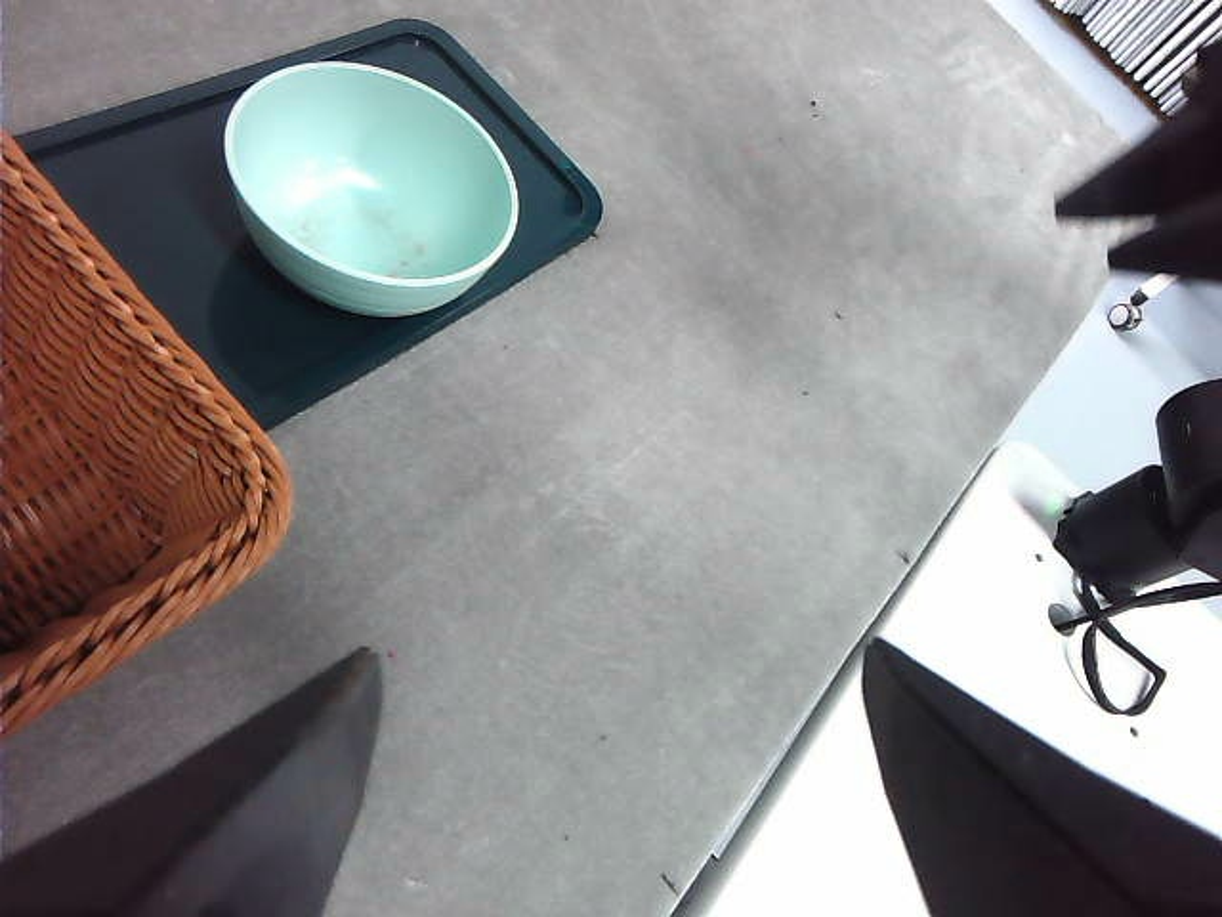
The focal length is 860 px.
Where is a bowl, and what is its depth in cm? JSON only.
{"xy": [371, 186], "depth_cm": 42.4}
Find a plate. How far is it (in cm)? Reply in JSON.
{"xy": [132, 172], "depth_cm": 38.4}
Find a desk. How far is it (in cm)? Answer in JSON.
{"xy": [671, 440], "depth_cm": 44.4}
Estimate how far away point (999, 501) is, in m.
0.53
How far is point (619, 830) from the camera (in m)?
0.34
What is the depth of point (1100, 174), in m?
0.29
